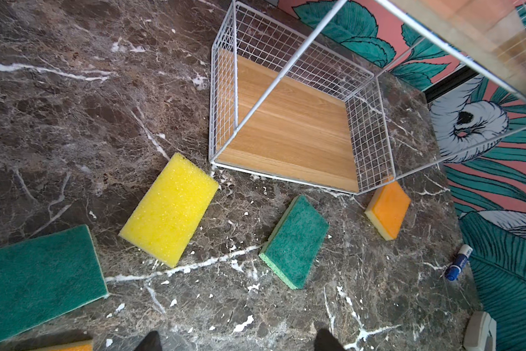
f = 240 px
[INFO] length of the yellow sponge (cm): 11.5
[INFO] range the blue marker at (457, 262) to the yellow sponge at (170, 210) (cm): 64.8
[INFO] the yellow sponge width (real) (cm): 6.9
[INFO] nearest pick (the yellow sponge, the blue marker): yellow sponge
